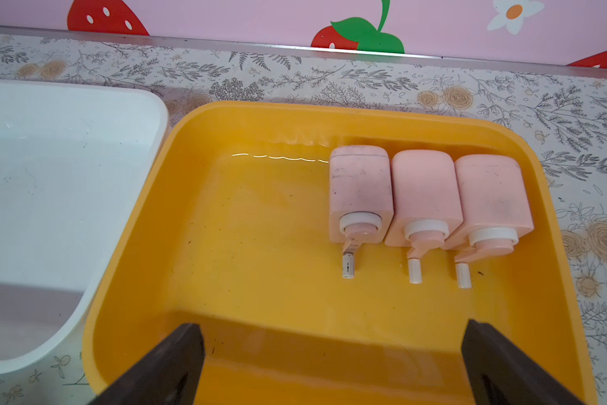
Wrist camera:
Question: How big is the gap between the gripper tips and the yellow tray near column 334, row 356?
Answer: Approximately 18.1 cm.

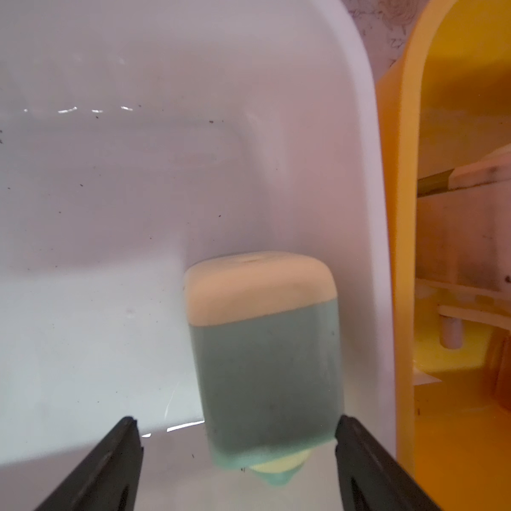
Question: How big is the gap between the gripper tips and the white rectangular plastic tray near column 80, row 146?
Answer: Approximately 14.6 cm.

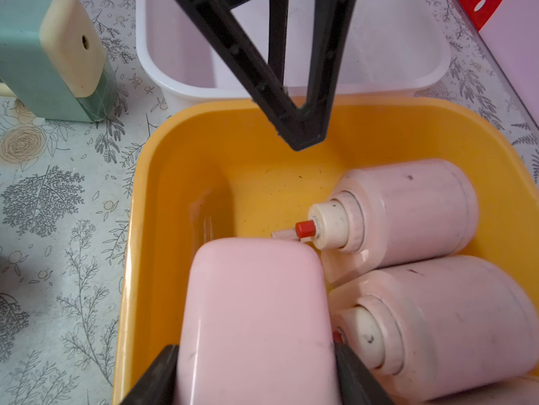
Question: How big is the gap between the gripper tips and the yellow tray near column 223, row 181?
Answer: Approximately 14.5 cm.

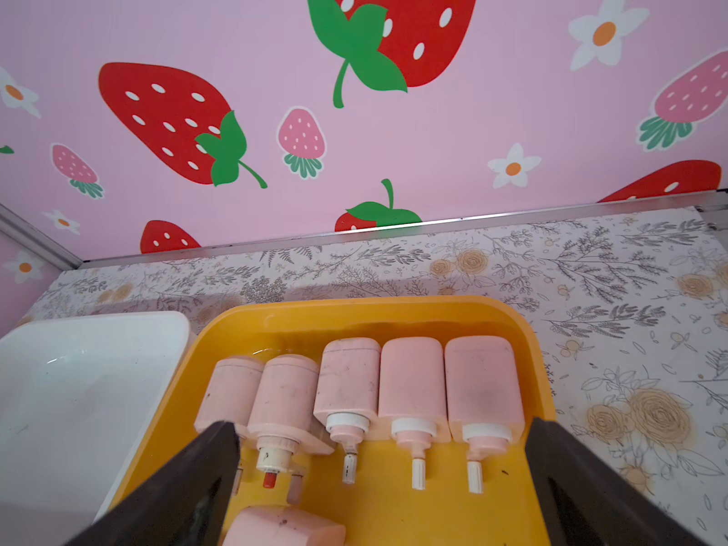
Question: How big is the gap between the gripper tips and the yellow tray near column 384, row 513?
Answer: Approximately 22.2 cm.

